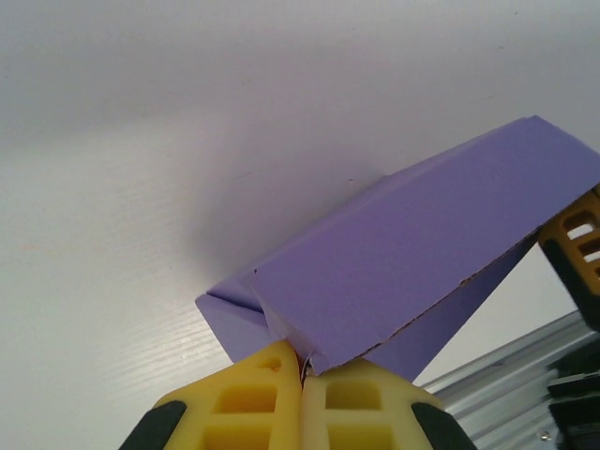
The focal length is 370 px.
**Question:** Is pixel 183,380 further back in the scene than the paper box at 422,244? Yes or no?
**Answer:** Yes.

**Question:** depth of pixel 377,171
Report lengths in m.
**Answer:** Around 0.249 meters.

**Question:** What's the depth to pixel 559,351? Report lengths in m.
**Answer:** Around 0.337 meters.

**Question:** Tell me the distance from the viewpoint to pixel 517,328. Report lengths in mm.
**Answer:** Around 315 millimeters.

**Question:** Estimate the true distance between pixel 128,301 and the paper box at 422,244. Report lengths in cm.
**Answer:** Around 18.0 centimeters.

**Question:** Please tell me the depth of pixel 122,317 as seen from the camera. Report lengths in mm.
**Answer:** Around 214 millimeters.

